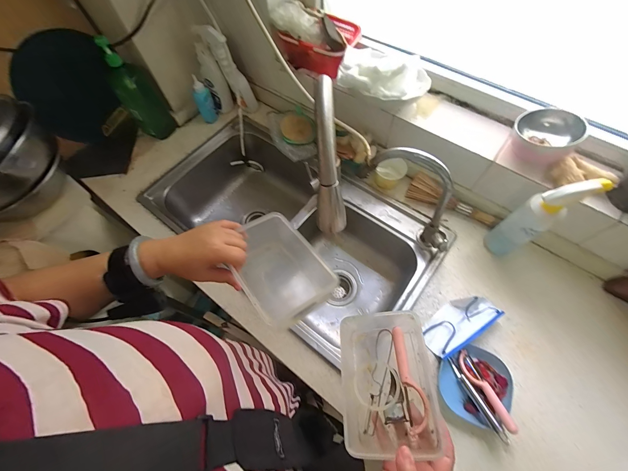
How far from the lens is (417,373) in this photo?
421 millimetres

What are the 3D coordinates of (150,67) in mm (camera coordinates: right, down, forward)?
(-477, -490, 804)

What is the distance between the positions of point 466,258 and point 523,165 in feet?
0.78

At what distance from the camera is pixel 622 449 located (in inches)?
19.69

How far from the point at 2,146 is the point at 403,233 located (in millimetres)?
928

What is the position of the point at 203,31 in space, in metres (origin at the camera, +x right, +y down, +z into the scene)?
(-0.302, -0.556, 0.755)

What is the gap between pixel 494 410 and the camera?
515 millimetres

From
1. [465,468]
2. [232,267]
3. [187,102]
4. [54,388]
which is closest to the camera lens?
[54,388]

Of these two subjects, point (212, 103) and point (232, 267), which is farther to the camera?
point (212, 103)

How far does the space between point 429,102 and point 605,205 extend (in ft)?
1.41

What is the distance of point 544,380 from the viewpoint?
1.829 ft

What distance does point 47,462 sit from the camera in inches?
6.72

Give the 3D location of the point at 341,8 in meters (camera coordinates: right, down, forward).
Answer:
(0.088, -0.714, 0.869)

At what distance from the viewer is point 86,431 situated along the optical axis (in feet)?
0.65

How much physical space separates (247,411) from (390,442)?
0.21m

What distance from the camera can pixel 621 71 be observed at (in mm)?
918

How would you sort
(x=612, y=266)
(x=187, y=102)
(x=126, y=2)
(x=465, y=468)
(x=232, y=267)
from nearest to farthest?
(x=232, y=267)
(x=465, y=468)
(x=612, y=266)
(x=126, y=2)
(x=187, y=102)

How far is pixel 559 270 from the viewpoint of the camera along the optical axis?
660 millimetres

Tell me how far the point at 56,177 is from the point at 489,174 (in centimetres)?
107.4

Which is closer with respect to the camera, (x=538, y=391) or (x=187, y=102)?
(x=538, y=391)

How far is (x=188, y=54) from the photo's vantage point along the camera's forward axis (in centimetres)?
79.7

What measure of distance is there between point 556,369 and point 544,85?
3.349 feet

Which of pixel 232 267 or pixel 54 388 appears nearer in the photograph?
pixel 54 388
